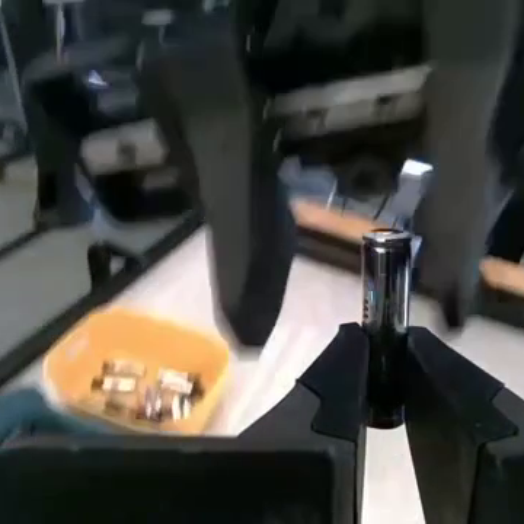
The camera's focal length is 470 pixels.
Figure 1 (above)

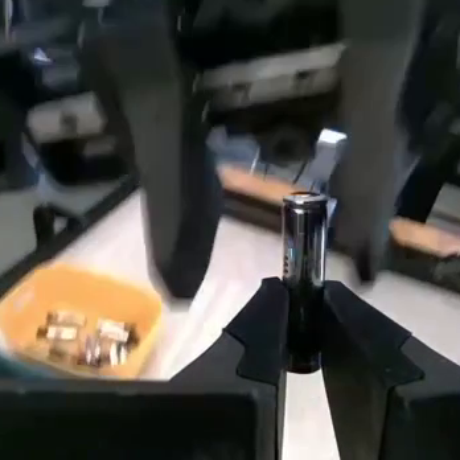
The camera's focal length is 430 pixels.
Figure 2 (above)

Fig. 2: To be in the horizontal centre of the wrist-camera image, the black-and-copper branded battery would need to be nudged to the left.
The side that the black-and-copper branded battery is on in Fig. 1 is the right.
